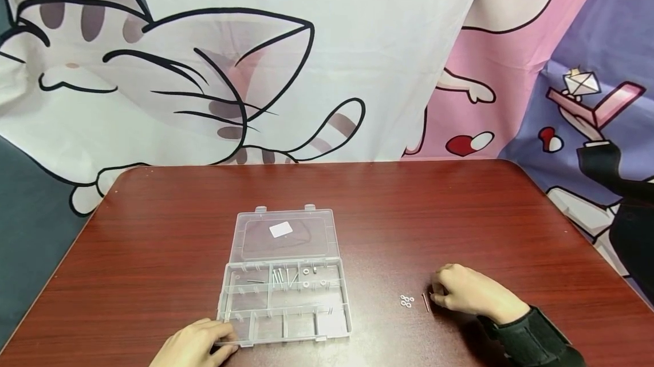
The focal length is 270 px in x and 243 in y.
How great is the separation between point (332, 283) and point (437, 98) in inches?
18.22

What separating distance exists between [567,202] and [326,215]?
52.7 centimetres

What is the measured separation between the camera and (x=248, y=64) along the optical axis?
0.491m

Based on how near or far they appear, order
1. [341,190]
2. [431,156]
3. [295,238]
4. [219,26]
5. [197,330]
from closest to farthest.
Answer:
[197,330] → [219,26] → [295,238] → [341,190] → [431,156]

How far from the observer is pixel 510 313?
348mm

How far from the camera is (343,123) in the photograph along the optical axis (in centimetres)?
61.1

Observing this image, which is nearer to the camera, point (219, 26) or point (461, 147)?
point (219, 26)

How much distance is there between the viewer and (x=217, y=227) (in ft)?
1.733

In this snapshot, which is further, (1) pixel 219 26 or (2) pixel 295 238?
(2) pixel 295 238

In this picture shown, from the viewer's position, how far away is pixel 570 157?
1.882 ft

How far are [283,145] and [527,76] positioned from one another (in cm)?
50.9

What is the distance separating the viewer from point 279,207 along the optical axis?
58.1 centimetres

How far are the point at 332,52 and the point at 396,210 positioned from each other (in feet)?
1.220

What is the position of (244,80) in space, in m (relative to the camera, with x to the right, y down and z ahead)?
(-0.156, -0.215, 0.513)

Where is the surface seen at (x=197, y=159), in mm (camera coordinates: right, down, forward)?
(-311, -63, 649)

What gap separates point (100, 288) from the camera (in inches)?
16.99

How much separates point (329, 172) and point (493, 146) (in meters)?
0.422

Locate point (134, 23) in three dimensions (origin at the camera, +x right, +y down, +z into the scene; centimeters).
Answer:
(-29.9, -27.7, 42.4)

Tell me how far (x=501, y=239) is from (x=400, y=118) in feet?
1.131

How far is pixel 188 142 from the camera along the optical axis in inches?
23.98

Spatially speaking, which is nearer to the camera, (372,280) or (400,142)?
(372,280)

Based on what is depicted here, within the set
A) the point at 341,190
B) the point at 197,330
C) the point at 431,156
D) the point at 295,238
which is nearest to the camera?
the point at 197,330

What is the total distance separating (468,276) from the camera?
395mm
